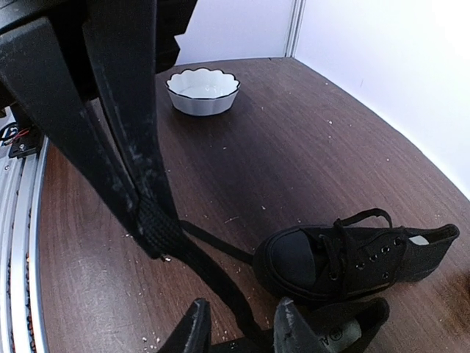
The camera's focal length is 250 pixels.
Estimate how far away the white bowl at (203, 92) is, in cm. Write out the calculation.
Real size ≈ 12.3 cm
Opposite edges: (168, 91), (237, 91)
Size in the image = 237 − 168 = 69 px
Distance from the camera = focal length × real size / size in the image = 250 × 12.3 / 69 = 44.6 cm
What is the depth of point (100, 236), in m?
0.253
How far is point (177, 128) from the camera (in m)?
0.411
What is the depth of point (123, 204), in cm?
6.2
